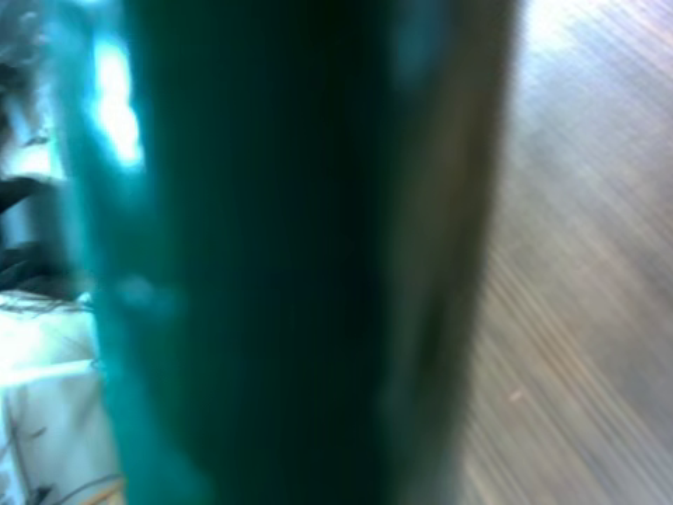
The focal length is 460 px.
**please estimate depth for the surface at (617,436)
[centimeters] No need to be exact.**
Somewhere near 27cm.

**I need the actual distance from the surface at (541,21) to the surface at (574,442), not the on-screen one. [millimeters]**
Somewhere around 259mm.

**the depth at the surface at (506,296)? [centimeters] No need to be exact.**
It's roughly 30cm from the lens.

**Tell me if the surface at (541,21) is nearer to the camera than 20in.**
yep

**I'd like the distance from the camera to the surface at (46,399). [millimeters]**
Roughly 1965mm from the viewpoint.

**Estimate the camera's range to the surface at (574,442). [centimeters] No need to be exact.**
Approximately 27cm.

